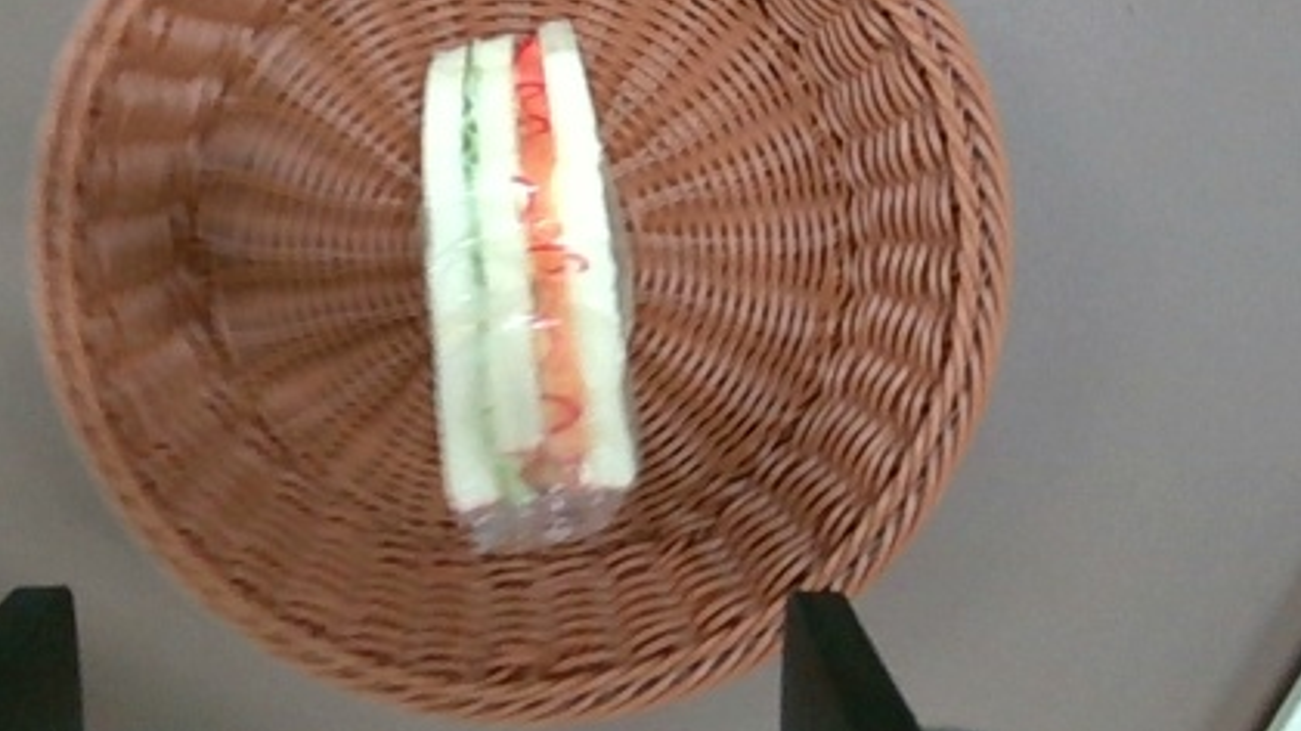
1. How long does the sandwich measure from end to end (cm)? Round it. Reply in plain English.
around 14 cm
2. How wide should I open the fingers to get around the sandwich (cm)? Round it. Reply in plain English.
Probably around 5 cm.
3. So how far away from us is the sandwich in this picture (cm)? Round it. Reply in plain English.
31 cm, roughly.
